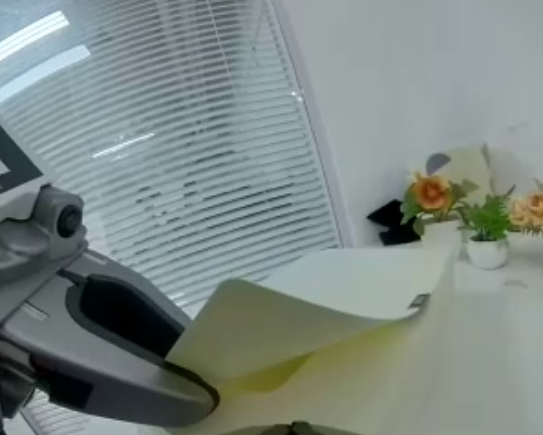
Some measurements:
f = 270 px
* **depth reading for the surface at (x=434, y=141) (cm):** 66
* **lens-to-surface at (x=85, y=178) distance (cm):** 63
* **the surface at (x=85, y=178) ↔ the surface at (x=463, y=403) distance (cm):** 80
* **distance from camera to the surface at (x=123, y=413) (cm):** 10
* **closer to viewer the surface at (x=463, y=403) vs the surface at (x=35, y=293):** surface at (x=35, y=293)
